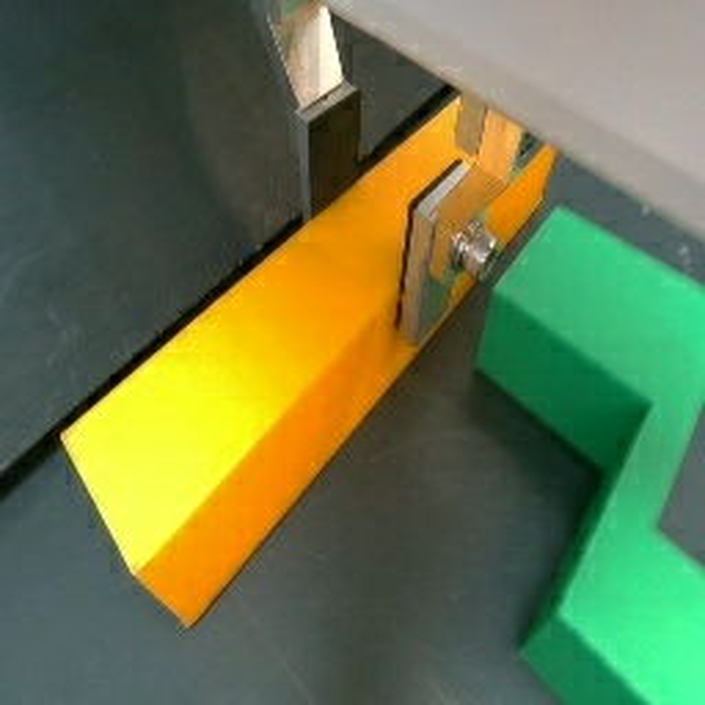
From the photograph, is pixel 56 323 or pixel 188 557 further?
pixel 56 323

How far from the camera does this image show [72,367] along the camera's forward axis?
146mm

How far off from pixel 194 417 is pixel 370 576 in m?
0.061

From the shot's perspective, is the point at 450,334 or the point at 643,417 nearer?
the point at 643,417

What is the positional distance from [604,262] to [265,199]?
132mm

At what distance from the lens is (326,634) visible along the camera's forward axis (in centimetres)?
11.8

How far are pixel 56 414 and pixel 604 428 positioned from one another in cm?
17.6

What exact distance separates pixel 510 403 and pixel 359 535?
0.214ft

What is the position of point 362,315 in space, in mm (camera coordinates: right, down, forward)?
(5, -9, 123)

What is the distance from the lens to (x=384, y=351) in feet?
0.454

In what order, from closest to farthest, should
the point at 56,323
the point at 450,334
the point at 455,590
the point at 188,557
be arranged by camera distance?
the point at 188,557
the point at 455,590
the point at 56,323
the point at 450,334

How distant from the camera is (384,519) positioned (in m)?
0.134

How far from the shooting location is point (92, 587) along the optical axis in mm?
126

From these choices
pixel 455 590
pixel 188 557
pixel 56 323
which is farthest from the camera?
pixel 56 323

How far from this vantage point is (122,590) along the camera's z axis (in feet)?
0.412

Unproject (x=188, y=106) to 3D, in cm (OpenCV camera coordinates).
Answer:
(-6.2, -7.4, 17.0)

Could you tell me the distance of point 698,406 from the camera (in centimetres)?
11.5

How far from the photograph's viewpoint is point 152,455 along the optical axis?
100 millimetres

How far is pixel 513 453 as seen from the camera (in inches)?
5.65

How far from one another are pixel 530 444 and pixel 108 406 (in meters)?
0.128

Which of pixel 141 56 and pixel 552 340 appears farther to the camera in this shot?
pixel 141 56

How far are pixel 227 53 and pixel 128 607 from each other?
16.0 centimetres

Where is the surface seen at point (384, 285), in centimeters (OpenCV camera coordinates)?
(1.2, -1.6, 12.8)
